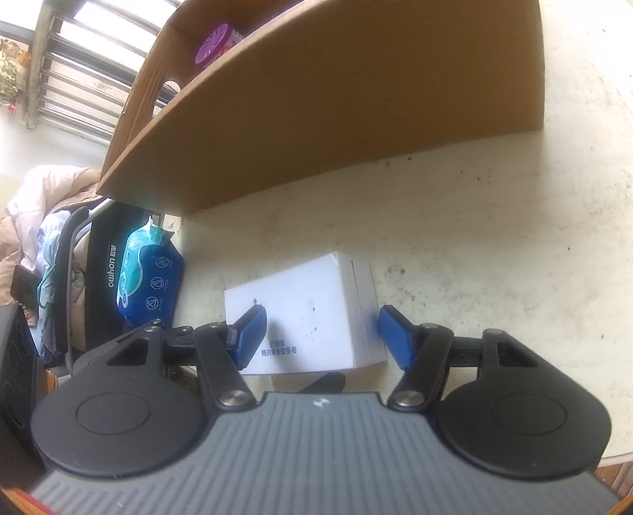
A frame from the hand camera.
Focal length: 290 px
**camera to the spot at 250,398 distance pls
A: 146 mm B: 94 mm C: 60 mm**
C

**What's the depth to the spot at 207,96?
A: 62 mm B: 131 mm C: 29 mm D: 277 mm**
B

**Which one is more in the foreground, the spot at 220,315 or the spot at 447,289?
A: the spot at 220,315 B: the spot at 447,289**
B

